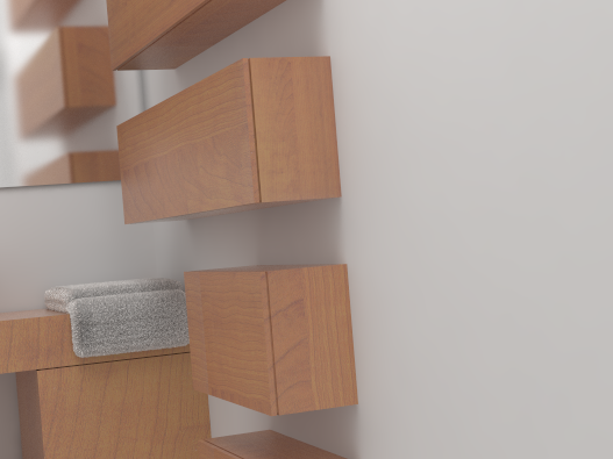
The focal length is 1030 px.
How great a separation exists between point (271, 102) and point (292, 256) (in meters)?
0.37

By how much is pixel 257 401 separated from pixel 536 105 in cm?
75

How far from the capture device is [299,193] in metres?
1.77

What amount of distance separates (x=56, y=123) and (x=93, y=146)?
12cm

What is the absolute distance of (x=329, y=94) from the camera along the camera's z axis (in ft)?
5.92

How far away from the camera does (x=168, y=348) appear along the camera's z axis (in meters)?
2.48

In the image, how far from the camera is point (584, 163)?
1242mm

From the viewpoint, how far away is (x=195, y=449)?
8.27 ft

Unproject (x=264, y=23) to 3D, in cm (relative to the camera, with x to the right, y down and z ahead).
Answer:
(-8, -41, 205)

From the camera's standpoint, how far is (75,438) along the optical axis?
240cm

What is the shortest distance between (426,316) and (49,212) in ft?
4.81

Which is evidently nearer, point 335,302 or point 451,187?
point 451,187

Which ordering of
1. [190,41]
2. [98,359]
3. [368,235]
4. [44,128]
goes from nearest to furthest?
[368,235], [190,41], [98,359], [44,128]

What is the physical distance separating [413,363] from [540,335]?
323 millimetres

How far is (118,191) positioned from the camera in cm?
283

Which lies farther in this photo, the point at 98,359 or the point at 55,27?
the point at 55,27

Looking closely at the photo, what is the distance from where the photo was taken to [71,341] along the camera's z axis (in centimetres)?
240

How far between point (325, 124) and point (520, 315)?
22.5 inches

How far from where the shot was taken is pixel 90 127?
9.16 feet

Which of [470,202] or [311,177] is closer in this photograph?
[470,202]

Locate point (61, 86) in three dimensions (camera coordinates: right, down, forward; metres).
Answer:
(-0.67, -0.39, 2.76)

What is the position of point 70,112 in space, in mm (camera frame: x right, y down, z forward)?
(-643, -321, 2769)

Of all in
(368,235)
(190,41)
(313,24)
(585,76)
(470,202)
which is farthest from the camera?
(190,41)
